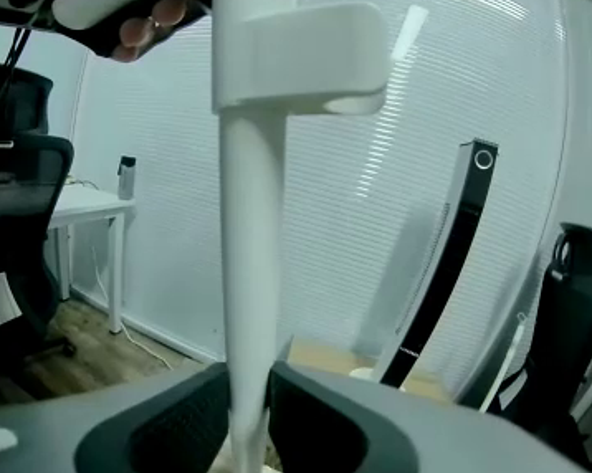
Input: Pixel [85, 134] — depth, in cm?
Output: Close to 102.0 cm.
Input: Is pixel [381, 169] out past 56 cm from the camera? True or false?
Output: true
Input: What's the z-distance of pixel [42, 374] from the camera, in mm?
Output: Looks like 662 mm.
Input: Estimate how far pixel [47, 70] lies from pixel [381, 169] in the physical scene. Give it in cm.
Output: Roughly 170.7 cm.
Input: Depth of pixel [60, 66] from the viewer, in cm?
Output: Somewhere near 83.1 cm.
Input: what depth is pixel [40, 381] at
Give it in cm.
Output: Looks like 63.1 cm.
